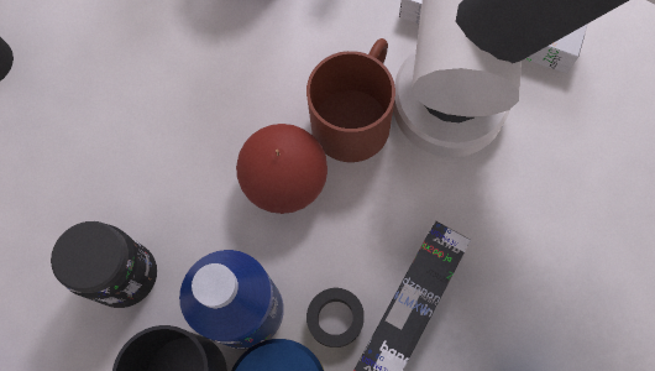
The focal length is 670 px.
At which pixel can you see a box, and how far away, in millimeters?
(399, 330), 574 millimeters

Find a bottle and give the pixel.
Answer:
[231,299]

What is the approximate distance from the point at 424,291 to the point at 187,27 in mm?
374

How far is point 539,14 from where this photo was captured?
1.477ft

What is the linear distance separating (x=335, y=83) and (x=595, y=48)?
0.943 ft

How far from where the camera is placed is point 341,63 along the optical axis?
2.065 ft

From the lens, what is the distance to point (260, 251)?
644 mm

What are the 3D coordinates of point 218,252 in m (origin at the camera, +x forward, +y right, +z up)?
(0.531, -0.084, -0.052)

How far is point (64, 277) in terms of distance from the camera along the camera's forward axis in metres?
0.546

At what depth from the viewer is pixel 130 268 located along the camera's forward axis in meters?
0.566

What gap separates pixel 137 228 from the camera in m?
0.655

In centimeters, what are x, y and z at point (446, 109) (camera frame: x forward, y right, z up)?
(58.0, 10.5, 6.7)

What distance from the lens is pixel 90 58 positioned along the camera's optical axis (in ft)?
2.330

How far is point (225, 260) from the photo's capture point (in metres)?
0.516
